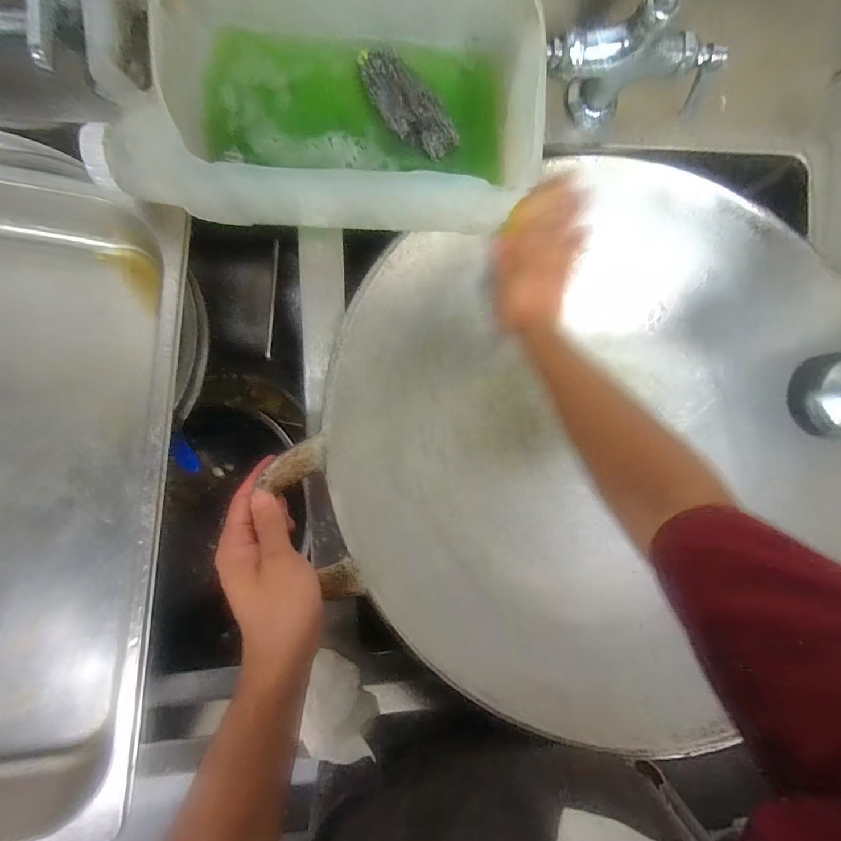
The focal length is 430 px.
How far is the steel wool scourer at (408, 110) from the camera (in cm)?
38.5
